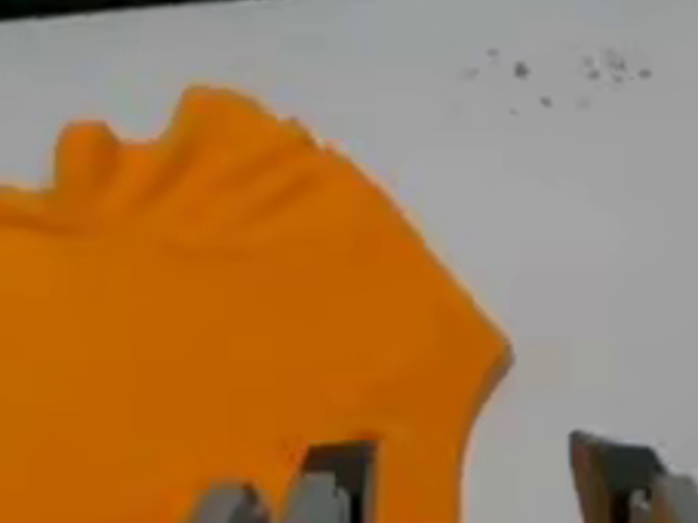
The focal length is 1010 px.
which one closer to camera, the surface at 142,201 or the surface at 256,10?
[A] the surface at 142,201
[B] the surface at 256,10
[A]
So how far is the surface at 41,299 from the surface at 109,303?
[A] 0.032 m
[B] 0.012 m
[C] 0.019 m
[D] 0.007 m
[A]
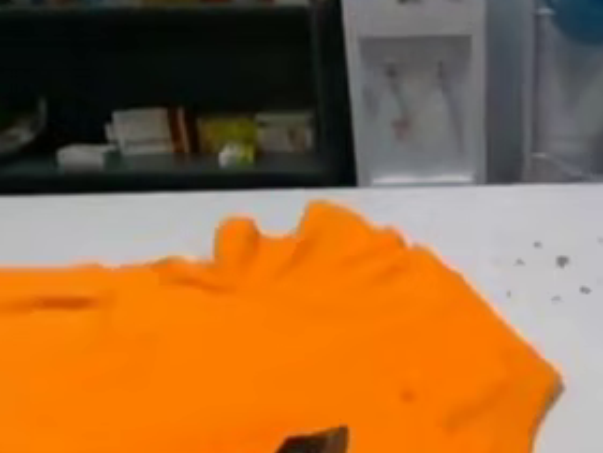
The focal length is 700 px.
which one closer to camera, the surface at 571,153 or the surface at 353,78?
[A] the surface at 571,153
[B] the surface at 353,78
[B]
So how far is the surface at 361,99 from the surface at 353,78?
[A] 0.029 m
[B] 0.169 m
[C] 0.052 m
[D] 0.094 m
[C]
